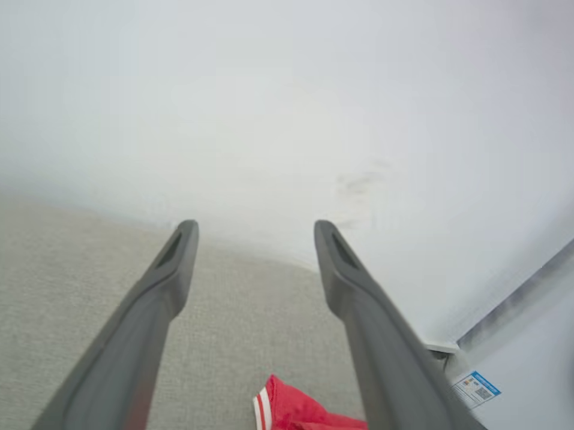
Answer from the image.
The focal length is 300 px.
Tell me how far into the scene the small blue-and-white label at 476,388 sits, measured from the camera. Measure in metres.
0.726 metres
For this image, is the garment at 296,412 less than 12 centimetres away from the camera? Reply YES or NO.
NO
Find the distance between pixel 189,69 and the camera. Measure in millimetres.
421 millimetres
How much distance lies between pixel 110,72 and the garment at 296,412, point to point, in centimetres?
50.1 centimetres
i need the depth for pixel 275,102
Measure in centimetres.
46.3 centimetres
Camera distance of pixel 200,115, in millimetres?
459 millimetres
